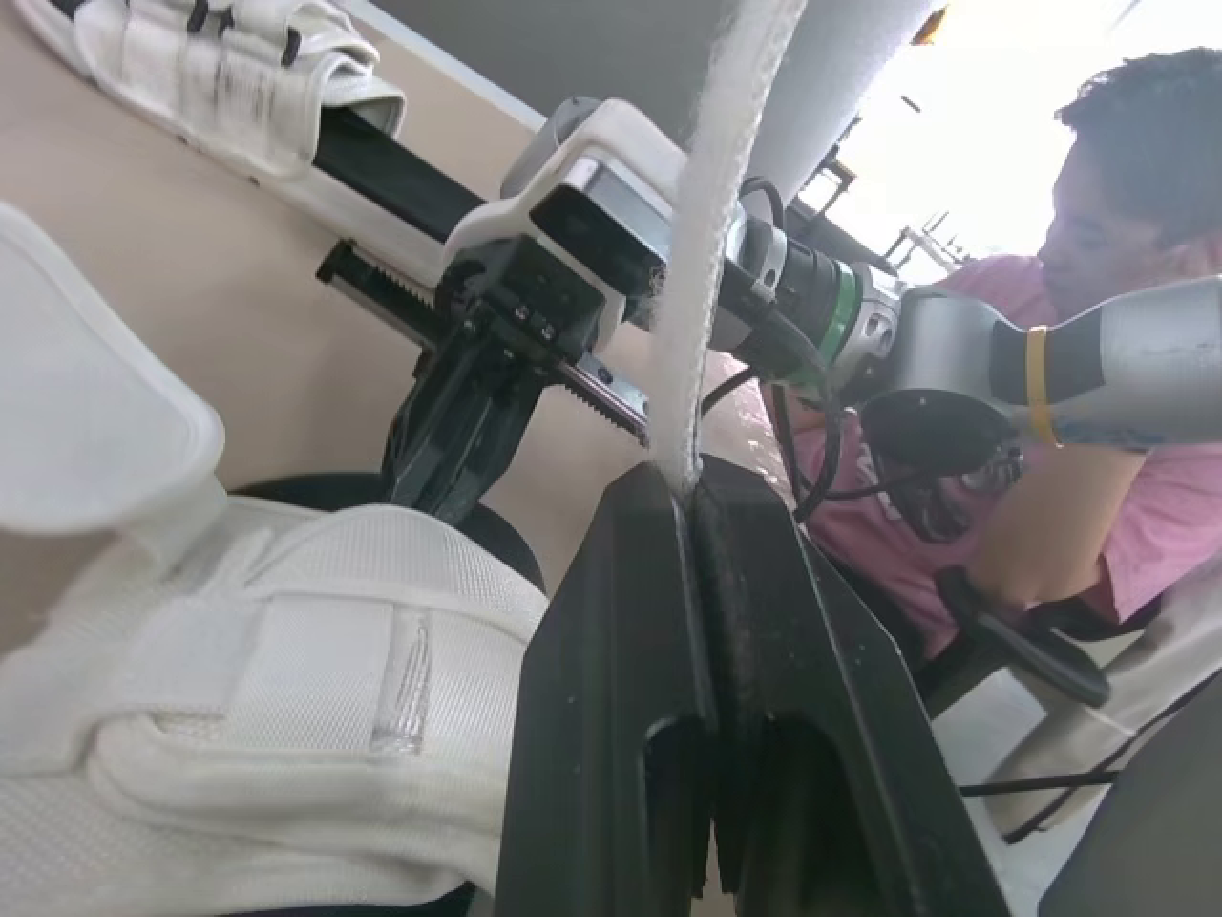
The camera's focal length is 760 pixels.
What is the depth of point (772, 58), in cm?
6.8
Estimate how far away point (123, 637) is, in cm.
13.6
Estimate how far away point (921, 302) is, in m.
0.344
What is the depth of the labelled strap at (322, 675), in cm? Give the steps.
Real size: about 2.4 cm
Endpoints: (246, 668), (383, 682)
Size in pixels = sqrt((383 - 246)^2 + (682 - 668)^2) = 138 px
Distance = focal length * real size / size in pixels = 760 * 2.4 / 138 = 13.2 cm
